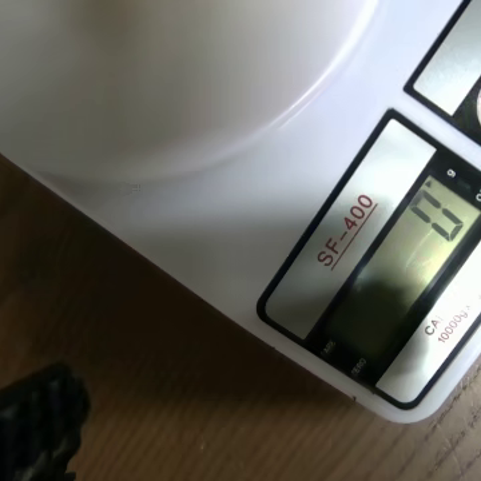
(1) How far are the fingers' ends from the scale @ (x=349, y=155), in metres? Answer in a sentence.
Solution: Measured from the fingertips, the scale @ (x=349, y=155) is 0.063 m away.
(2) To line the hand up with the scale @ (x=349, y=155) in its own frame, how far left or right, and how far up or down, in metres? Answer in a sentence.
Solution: To line the gripper up with the scale @ (x=349, y=155) in its own frame, it should move 0.016 m to the right and 0.041 m up.
